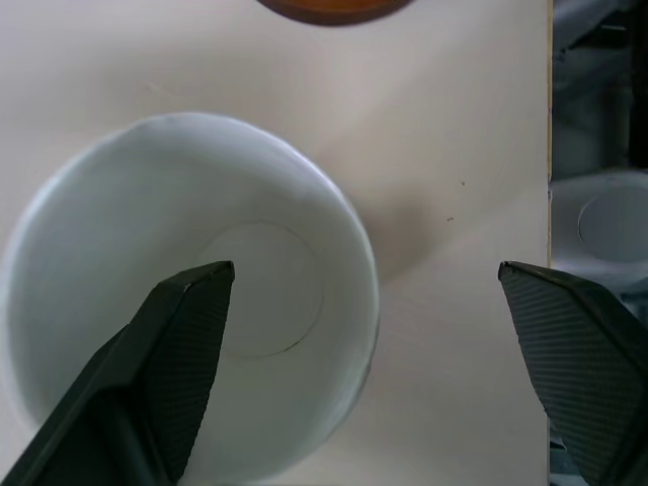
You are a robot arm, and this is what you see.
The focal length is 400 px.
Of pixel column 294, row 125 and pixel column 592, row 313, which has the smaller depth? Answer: Of pixel column 294, row 125 and pixel column 592, row 313, nearest the camera position is pixel column 592, row 313.
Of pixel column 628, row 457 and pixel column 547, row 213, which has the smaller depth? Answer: Of pixel column 628, row 457 and pixel column 547, row 213, nearest the camera position is pixel column 628, row 457.
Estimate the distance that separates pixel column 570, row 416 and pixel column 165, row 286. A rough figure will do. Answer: The distance of pixel column 570, row 416 from pixel column 165, row 286 is about 8cm.
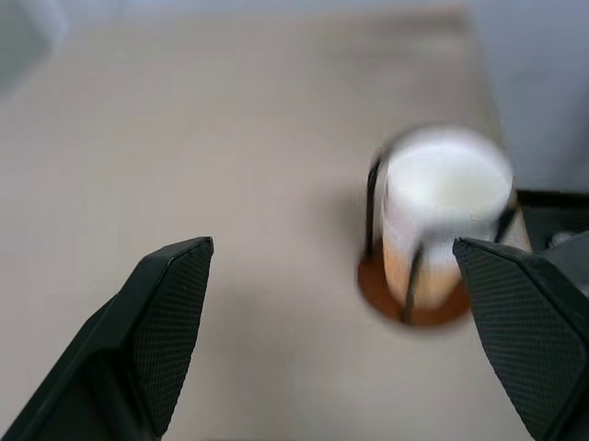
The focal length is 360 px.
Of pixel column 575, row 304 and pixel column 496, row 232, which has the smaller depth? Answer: Of pixel column 575, row 304 and pixel column 496, row 232, nearest the camera position is pixel column 575, row 304.
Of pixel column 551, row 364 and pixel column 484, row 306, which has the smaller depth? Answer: Of pixel column 551, row 364 and pixel column 484, row 306, nearest the camera position is pixel column 551, row 364.
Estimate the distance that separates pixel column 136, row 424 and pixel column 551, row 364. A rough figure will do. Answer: The distance of pixel column 136, row 424 from pixel column 551, row 364 is about 8cm.
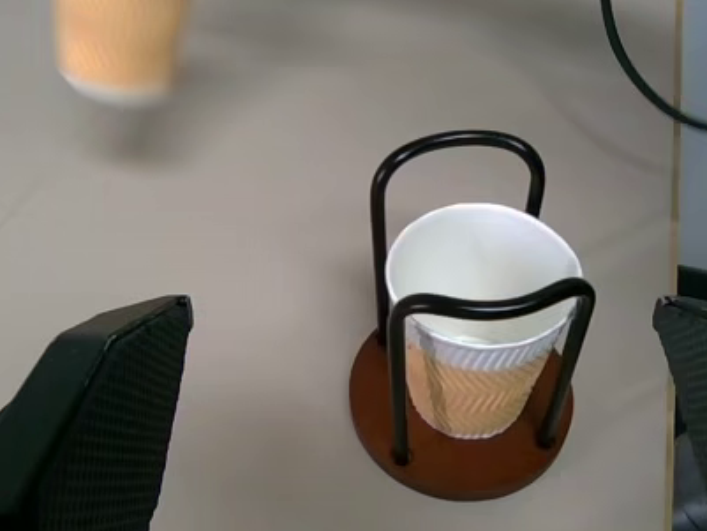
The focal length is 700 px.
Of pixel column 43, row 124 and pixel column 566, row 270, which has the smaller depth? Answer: Of pixel column 43, row 124 and pixel column 566, row 270, nearest the camera position is pixel column 566, row 270.
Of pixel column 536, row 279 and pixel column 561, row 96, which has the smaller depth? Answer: Of pixel column 536, row 279 and pixel column 561, row 96, nearest the camera position is pixel column 536, row 279.
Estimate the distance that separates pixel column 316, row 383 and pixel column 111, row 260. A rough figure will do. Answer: The distance of pixel column 316, row 383 from pixel column 111, row 260 is about 15cm.
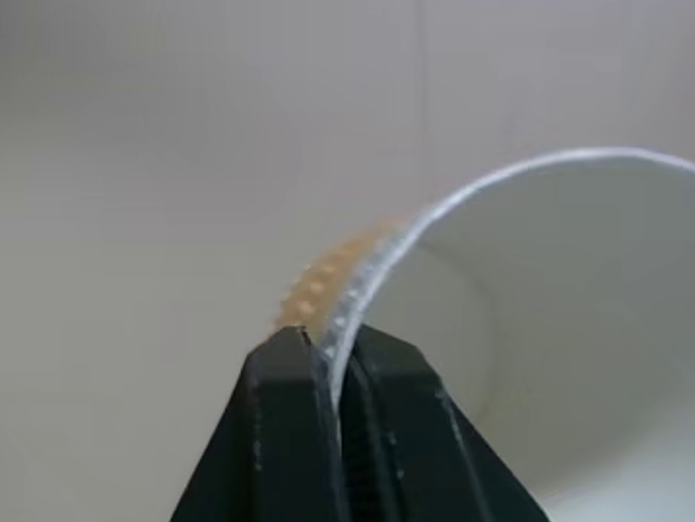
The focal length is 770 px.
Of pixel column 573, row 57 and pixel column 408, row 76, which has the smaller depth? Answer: Of pixel column 573, row 57 and pixel column 408, row 76, nearest the camera position is pixel column 408, row 76.
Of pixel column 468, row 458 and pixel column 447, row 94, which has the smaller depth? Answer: Of pixel column 468, row 458 and pixel column 447, row 94, nearest the camera position is pixel column 468, row 458.
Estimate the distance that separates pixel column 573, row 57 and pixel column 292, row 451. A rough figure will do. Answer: The distance of pixel column 573, row 57 from pixel column 292, row 451 is about 44cm.
